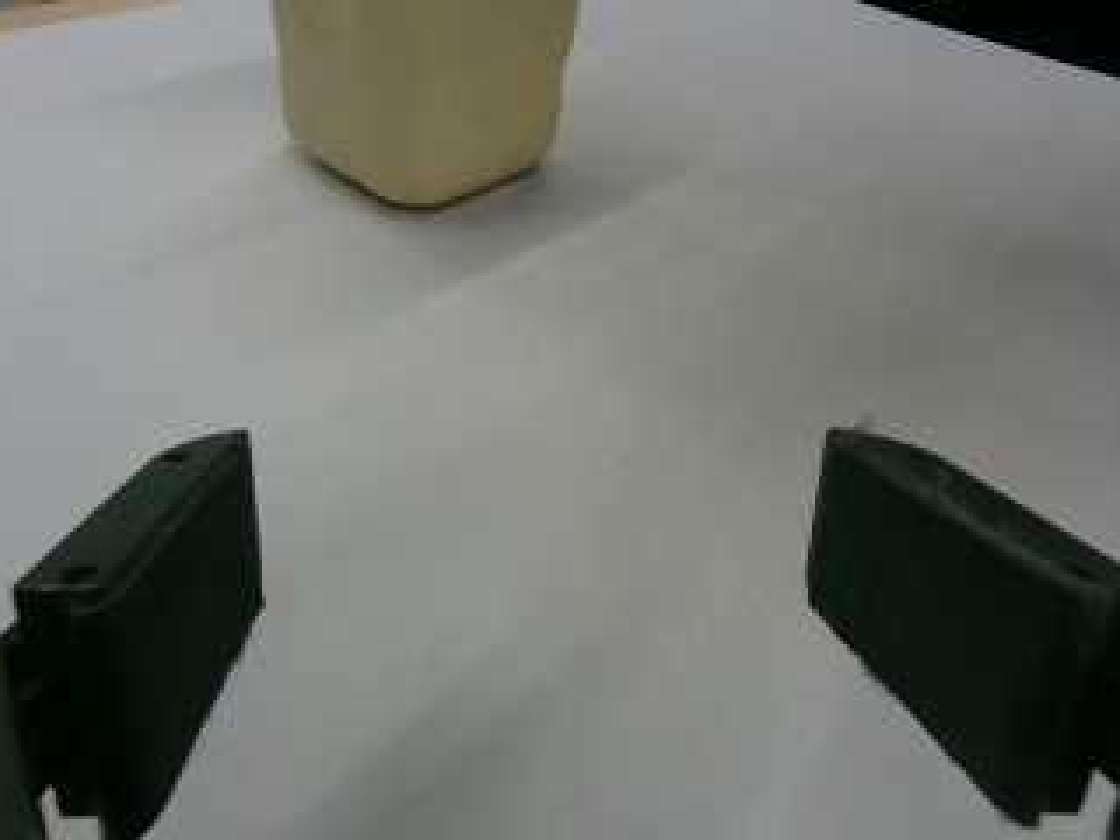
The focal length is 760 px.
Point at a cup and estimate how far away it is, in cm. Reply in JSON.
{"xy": [425, 96], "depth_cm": 23.0}
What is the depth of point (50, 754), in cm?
6.5
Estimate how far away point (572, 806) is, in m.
0.132
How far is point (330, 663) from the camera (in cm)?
14.8
